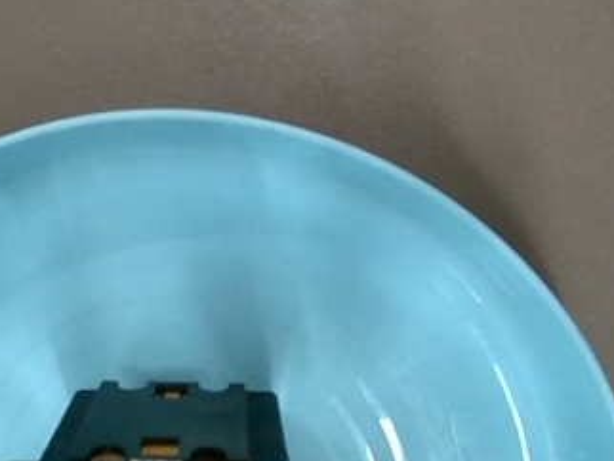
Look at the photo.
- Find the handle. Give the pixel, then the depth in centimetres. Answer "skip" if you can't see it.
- skip
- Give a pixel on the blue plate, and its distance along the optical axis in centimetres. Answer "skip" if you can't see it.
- (x=176, y=250), 15.5 cm
